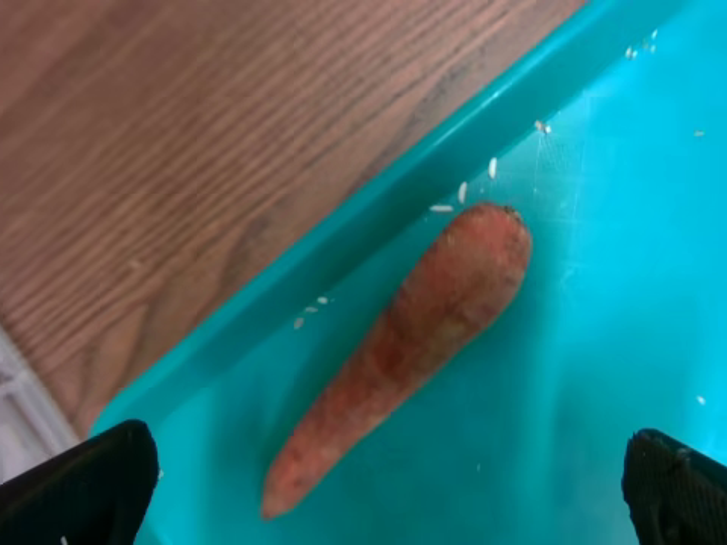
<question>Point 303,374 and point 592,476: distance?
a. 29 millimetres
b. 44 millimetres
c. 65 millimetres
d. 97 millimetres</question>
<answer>d</answer>
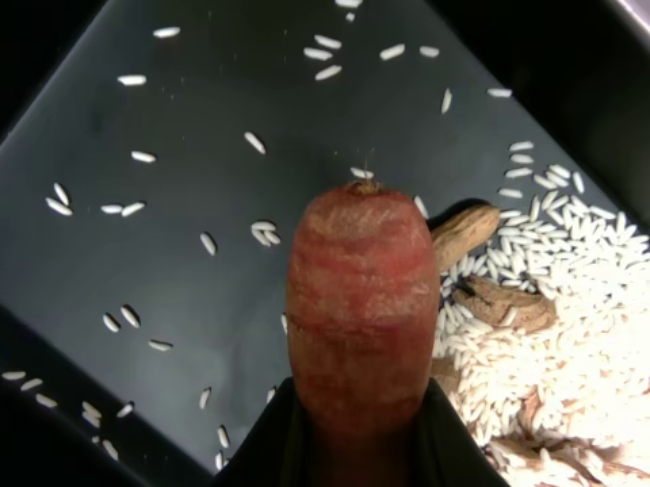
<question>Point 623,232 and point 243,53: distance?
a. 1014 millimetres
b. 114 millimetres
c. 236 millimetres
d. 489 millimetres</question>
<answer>b</answer>
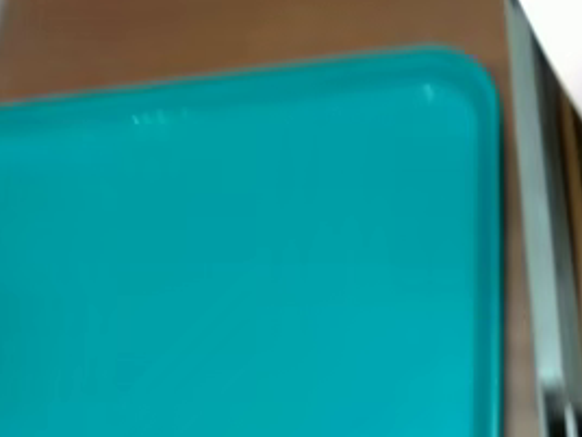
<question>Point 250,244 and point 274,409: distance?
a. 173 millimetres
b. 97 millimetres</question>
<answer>b</answer>
